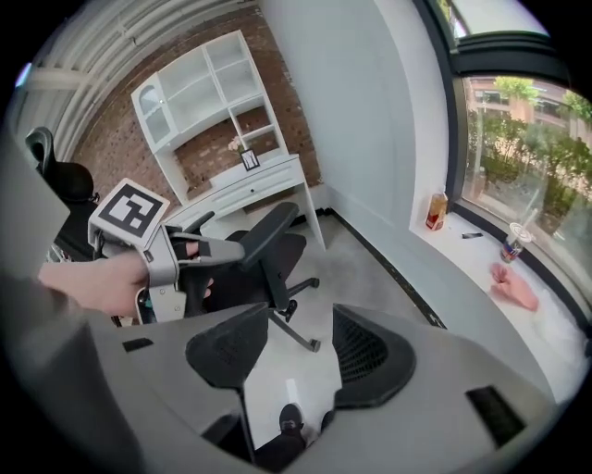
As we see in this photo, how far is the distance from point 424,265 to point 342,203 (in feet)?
2.684

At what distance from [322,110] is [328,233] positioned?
1021 millimetres

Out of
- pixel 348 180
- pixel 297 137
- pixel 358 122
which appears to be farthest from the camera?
pixel 297 137

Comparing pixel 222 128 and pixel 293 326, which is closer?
pixel 293 326

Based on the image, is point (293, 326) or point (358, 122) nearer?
point (358, 122)

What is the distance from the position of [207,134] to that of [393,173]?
4.911 ft

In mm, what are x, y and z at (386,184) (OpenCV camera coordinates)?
(412, -233, 570)

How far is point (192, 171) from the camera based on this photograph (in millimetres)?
1139

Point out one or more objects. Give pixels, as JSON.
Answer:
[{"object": "chair", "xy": [263, 242]}]

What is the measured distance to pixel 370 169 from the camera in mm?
638

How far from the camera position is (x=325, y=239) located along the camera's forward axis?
4.195 ft

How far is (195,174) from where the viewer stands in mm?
1159

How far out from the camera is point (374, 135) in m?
0.492

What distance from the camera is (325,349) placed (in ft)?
1.903

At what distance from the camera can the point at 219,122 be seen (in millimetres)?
970

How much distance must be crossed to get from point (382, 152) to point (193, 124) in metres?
1.257

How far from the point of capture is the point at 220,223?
833mm

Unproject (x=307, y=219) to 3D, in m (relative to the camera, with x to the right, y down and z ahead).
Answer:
(0.107, -0.161, 1.514)
